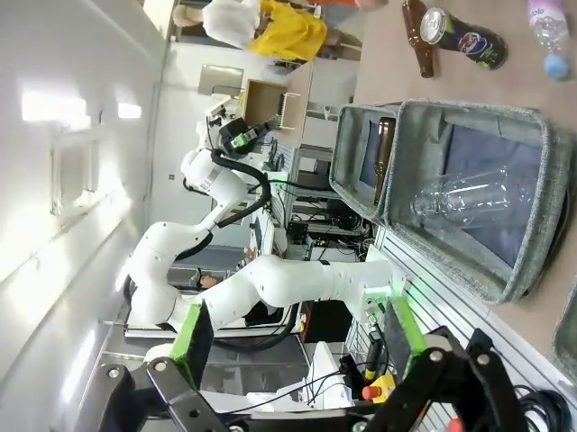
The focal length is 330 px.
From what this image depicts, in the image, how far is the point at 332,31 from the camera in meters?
2.134

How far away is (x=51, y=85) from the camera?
5.929 ft

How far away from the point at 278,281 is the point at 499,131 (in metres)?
0.593

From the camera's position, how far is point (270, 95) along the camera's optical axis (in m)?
2.374

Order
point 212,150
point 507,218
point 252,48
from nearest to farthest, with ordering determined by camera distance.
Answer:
1. point 507,218
2. point 212,150
3. point 252,48

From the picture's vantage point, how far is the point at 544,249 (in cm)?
27.8

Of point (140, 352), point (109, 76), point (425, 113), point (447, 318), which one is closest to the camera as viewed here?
point (425, 113)

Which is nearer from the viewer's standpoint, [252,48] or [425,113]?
[425,113]

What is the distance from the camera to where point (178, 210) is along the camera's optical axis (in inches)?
207.55

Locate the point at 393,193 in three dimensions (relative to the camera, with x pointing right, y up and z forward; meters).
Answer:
(0.174, 0.051, 0.527)

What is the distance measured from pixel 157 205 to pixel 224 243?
1327mm

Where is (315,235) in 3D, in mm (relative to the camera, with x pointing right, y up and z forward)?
(190, -86, 2320)

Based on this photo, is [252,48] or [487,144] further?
[252,48]

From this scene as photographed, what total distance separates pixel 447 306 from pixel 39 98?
8.412ft

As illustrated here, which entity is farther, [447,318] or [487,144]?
[447,318]

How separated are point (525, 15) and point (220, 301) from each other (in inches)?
33.65

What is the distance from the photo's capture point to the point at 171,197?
518.1 cm

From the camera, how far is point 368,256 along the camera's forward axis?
1.020 meters

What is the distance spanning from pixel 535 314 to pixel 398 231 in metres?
0.260

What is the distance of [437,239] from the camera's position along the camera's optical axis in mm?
496

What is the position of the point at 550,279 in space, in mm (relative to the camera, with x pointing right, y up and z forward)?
(313, -68, 300)

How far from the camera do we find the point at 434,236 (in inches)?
19.94

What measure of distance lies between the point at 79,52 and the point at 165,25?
7.224 feet
